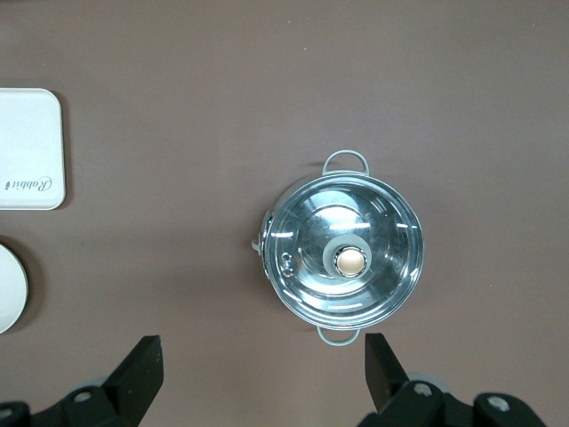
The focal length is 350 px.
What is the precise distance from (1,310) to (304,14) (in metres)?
0.792

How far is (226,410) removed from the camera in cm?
68.3

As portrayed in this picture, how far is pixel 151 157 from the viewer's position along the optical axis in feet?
2.094

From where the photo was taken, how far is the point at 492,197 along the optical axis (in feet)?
2.124

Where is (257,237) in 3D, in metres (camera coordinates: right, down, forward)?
(-0.055, 0.042, 0.653)

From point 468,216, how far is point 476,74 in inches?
10.36

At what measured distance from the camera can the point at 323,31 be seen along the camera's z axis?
0.620 m

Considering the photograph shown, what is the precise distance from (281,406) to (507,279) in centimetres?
50.8

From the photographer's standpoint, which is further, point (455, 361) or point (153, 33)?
point (455, 361)

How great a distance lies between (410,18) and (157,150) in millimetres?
521

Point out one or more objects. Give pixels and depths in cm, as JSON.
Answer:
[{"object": "plate", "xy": [11, 288], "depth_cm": 64.4}, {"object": "tray", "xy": [31, 149], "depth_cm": 62.9}, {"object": "pot", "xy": [346, 256], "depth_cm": 48.0}]

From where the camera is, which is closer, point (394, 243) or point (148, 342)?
point (148, 342)

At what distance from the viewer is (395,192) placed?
1.721 feet

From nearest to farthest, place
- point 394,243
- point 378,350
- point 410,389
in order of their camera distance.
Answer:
point 410,389
point 378,350
point 394,243

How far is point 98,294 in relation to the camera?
661 mm

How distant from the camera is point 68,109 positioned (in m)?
0.629

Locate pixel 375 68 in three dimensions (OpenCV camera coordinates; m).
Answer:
(0.163, -0.268, 0.626)

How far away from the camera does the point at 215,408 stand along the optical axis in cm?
68.3
